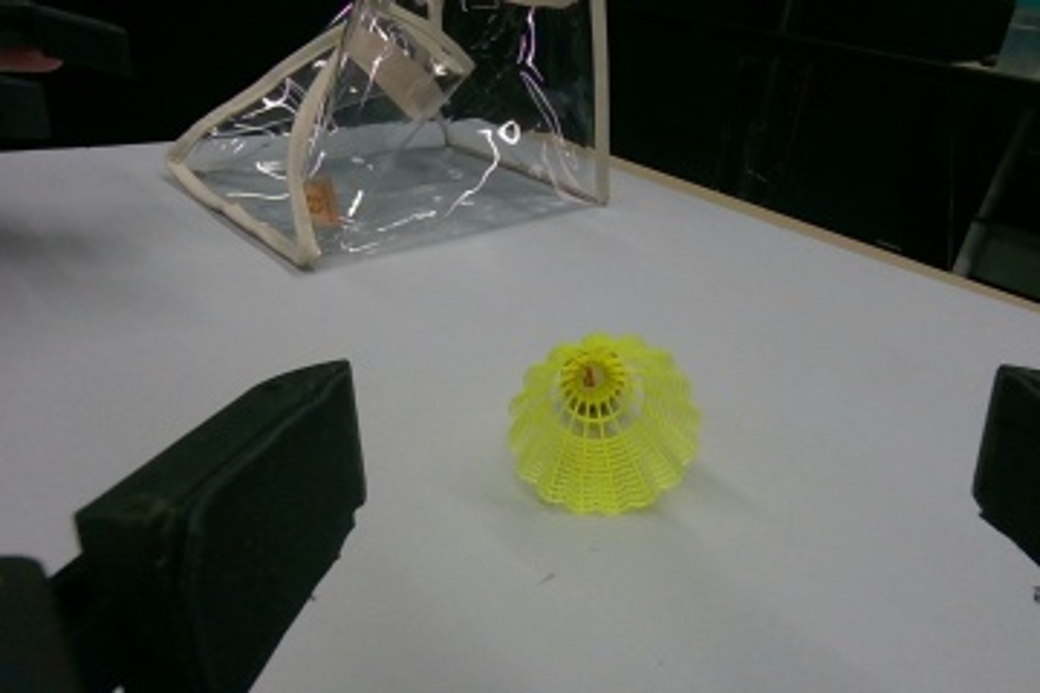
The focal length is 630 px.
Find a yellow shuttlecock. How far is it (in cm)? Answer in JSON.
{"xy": [605, 414], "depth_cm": 25.9}
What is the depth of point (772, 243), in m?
0.478
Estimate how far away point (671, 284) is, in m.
0.393
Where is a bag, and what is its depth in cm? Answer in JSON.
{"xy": [475, 108], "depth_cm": 56.6}
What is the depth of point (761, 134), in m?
1.983
